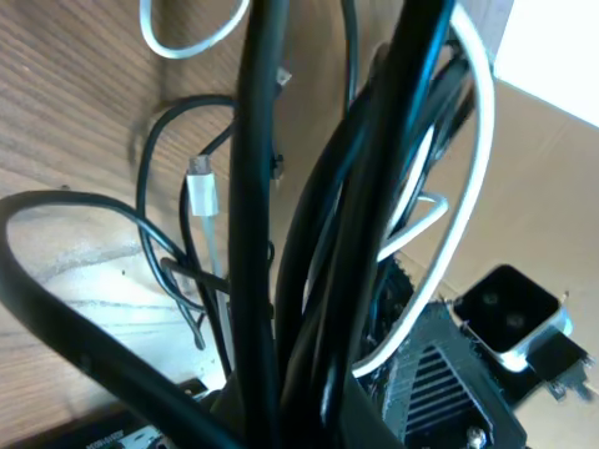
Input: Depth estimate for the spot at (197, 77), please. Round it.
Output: ~21 cm
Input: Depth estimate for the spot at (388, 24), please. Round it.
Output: ~35 cm
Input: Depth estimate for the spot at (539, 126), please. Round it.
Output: ~80 cm
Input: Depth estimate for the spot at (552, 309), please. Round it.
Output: ~20 cm
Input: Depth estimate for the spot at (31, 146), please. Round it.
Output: ~16 cm
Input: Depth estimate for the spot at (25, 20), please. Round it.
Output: ~14 cm
